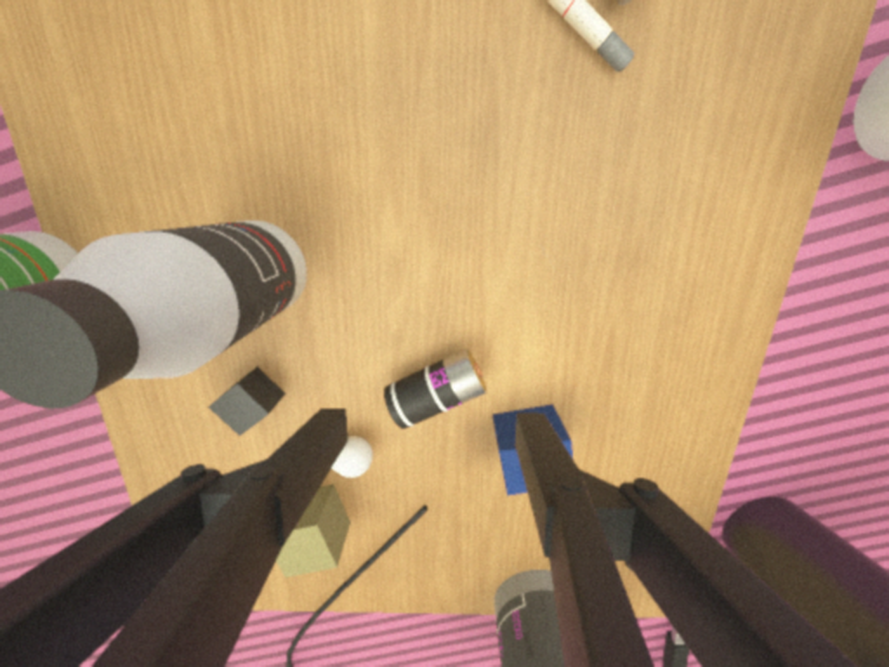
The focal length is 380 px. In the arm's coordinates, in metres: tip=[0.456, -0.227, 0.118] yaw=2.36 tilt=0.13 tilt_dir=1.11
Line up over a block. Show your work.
Block: pixel (247, 402)
Where the gripper would land: (438, 331)
Offset right in the image: about -0.101 m
Offset up in the image: about -0.031 m
Image right, in the arm's axes = (cos(yaw), sin(yaw)) = (cos(2.36), sin(2.36)) = (-0.710, 0.704)
Image up, in the arm's axes = (-sin(yaw), cos(yaw)) = (-0.704, -0.710)
Move = offset right * image right + offset up * image up = -0.101 * (-0.710, 0.704) + (-0.031) * (-0.704, -0.710) = (0.094, -0.049) m
Target = tip + move = (0.456, -0.227) + (0.094, -0.049) = (0.550, -0.276) m
Distance to move = sqrt(0.094^2 + (-0.049)^2) = 0.106 m
Lined up before the move (within 0.02 m)? 0.106 >= 0.02, so no
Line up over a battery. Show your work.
Battery: pixel (434, 389)
Where the gripper would land: (438, 331)
Offset right in the image: about -0.002 m
Offset up in the image: about -0.023 m
Image right, in the arm's axes = (cos(yaw), sin(yaw)) = (cos(2.36), sin(2.36)) = (-0.710, 0.704)
Image up, in the arm's axes = (-sin(yaw), cos(yaw)) = (-0.704, -0.710)
Move = offset right * image right + offset up * image up = -0.002 * (-0.710, 0.704) + (-0.023) * (-0.704, -0.710) = (0.018, 0.015) m
Target = tip + move = (0.456, -0.227) + (0.018, 0.015) = (0.474, -0.212) m
Distance to move = sqrt(0.018^2 + 0.015^2) = 0.023 m
Lined up before the move (within 0.02 m)? 0.023 >= 0.02, so no
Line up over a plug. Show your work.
Plug: pixel (674, 650)
Where the gripper would land: (438, 331)
Offset right in the image: about 0.169 m
Offset up in the image: about -0.241 m
Image right, in the arm's axes = (cos(yaw), sin(yaw)) = (cos(2.36), sin(2.36)) = (-0.710, 0.704)
Image up, in the arm's axes = (-sin(yaw), cos(yaw)) = (-0.704, -0.710)
Move = offset right * image right + offset up * image up = 0.169 * (-0.710, 0.704) + (-0.241) * (-0.704, -0.710) = (0.050, 0.290) m
Target = tip + move = (0.456, -0.227) + (0.050, 0.290) = (0.506, 0.063) m
Distance to move = sqrt(0.050^2 + 0.290^2) = 0.294 m
Lined up before the move (within 0.02 m)? 0.294 >= 0.02, so no
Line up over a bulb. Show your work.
Bulb: pixel (355, 457)
Where the gripper would land: (438, 331)
Offset right in the image: about -0.047 m
Offset up in the image: about -0.068 m
Image right, in the arm's axes = (cos(yaw), sin(yaw)) = (cos(2.36), sin(2.36)) = (-0.710, 0.704)
Image up, in the arm's axes = (-sin(yaw), cos(yaw)) = (-0.704, -0.710)
Move = offset right * image right + offset up * image up = -0.047 * (-0.710, 0.704) + (-0.068) * (-0.704, -0.710) = (0.081, 0.015) m
Target = tip + move = (0.456, -0.227) + (0.081, 0.015) = (0.537, -0.212) m
Distance to move = sqrt(0.081^2 + 0.015^2) = 0.082 m
Lined up before the move (within 0.02 m)? 0.082 >= 0.02, so no
